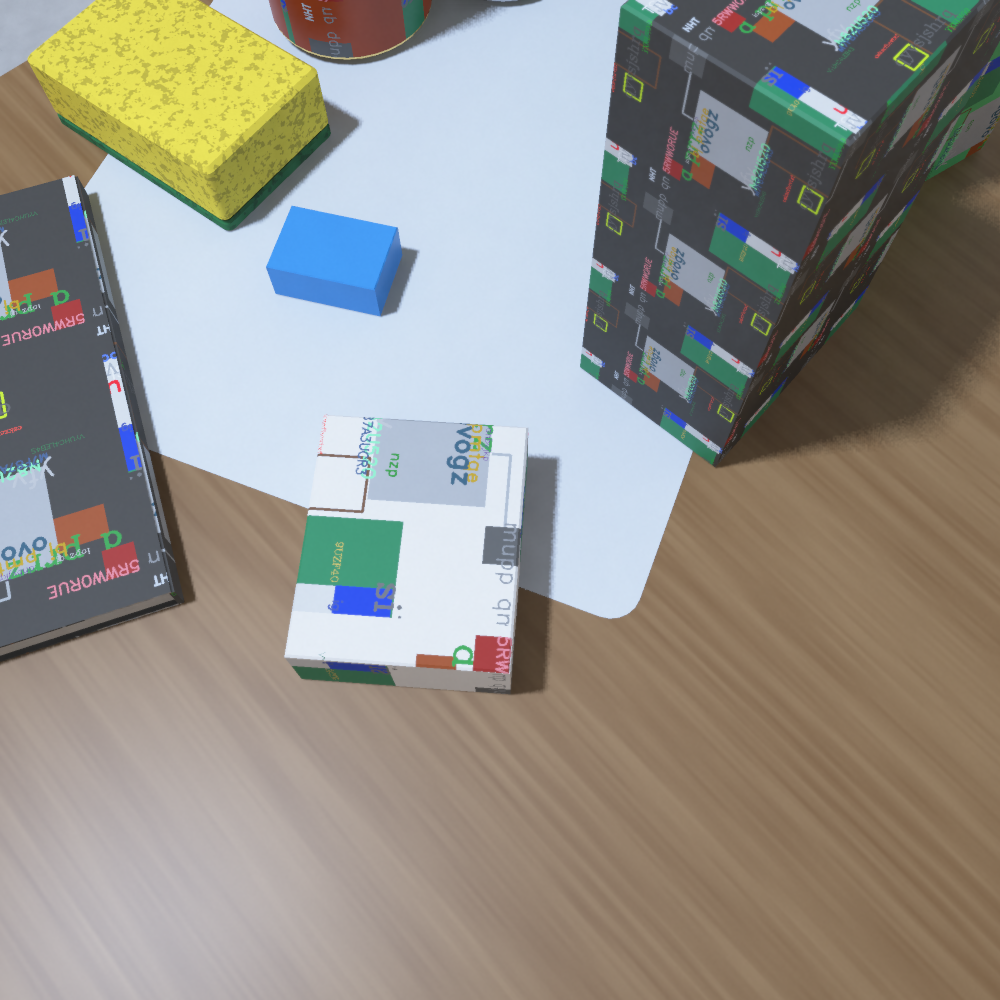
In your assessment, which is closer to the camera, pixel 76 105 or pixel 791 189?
pixel 791 189

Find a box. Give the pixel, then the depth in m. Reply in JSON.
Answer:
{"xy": [411, 555], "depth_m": 0.341}

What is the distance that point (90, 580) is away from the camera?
35.7 centimetres

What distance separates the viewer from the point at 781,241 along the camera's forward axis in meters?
0.27

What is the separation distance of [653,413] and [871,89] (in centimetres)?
16.6

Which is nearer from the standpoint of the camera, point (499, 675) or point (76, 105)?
point (499, 675)

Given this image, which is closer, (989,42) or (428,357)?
(989,42)

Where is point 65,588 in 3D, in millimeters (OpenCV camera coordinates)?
(-149, 30, 356)

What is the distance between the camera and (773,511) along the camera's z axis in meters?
0.38

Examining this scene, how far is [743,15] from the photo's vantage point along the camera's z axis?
246 millimetres

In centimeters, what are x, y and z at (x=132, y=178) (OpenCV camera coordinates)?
(-15.7, -13.7, 44.3)

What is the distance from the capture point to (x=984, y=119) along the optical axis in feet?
1.37

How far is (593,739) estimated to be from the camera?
347 mm

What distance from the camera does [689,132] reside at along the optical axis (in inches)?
10.37

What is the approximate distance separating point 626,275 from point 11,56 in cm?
173.0

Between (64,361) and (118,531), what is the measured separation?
0.08m

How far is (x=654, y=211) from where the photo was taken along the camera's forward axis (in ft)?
0.98

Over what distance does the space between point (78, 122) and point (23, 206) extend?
4.7cm
